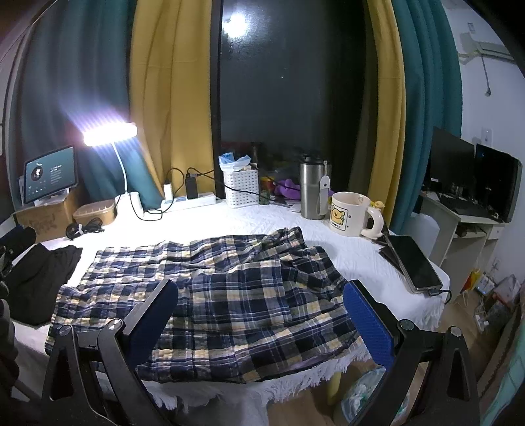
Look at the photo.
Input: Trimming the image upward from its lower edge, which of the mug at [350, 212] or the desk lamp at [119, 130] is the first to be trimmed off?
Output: the mug
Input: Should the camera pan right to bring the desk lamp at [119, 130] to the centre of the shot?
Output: no
